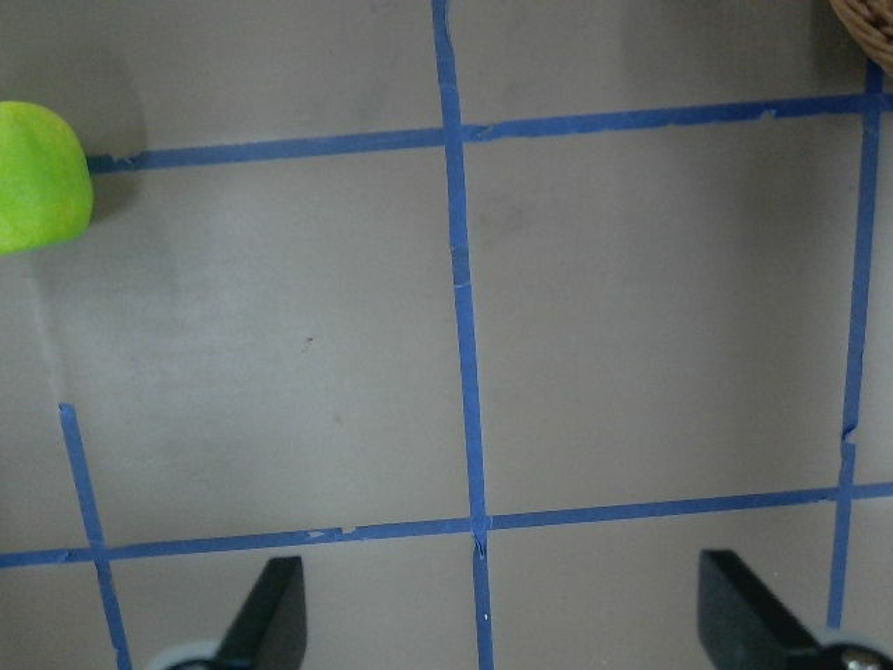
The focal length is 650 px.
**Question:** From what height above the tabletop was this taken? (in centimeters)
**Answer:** 37.9 centimeters

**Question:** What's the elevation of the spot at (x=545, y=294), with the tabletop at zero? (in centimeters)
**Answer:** 0.0 centimeters

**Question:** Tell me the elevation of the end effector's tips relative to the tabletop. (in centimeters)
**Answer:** 23.7 centimeters

